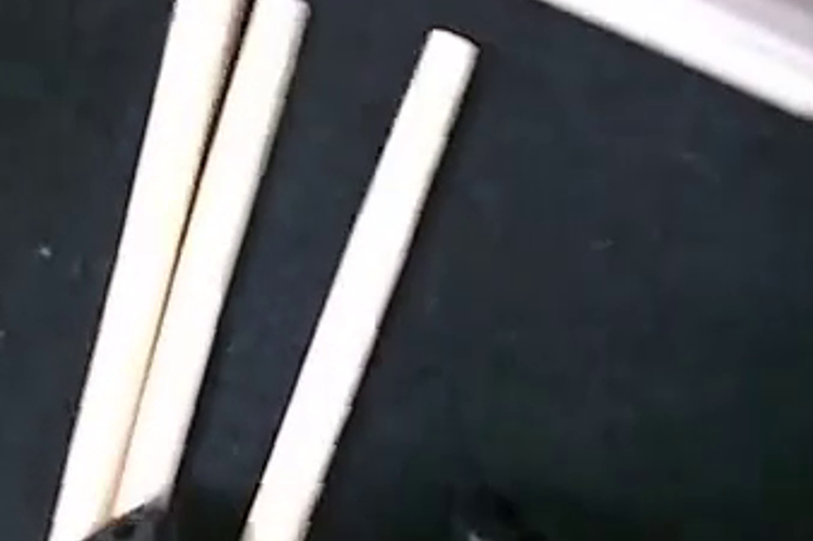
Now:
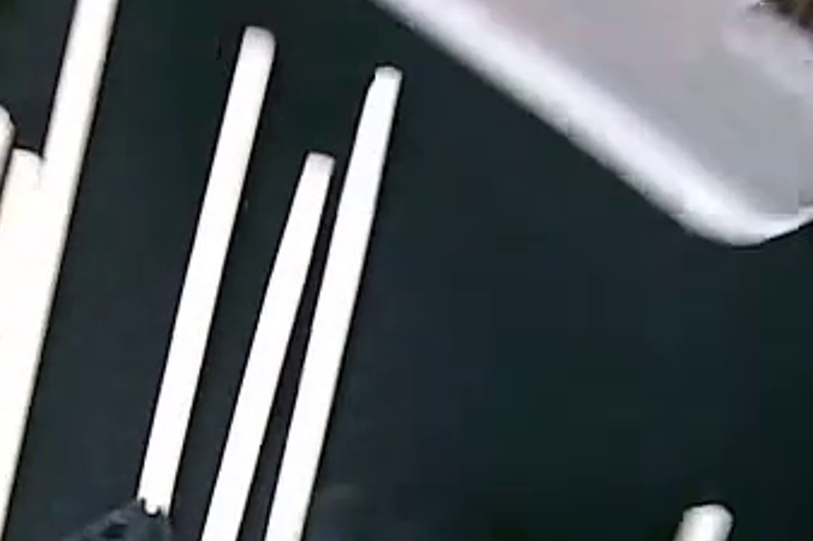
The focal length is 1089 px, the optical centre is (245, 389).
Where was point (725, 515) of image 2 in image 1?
out of view
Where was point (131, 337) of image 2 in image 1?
out of view
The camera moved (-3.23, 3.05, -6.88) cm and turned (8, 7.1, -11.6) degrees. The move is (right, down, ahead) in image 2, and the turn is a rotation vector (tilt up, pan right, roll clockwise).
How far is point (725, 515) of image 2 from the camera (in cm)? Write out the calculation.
Match in image 1: out of view, so can't triangulate
Depth by eye: about 19.7 cm
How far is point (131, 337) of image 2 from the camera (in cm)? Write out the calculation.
Match in image 1: out of view, so can't triangulate
Depth by eye: about 18.6 cm
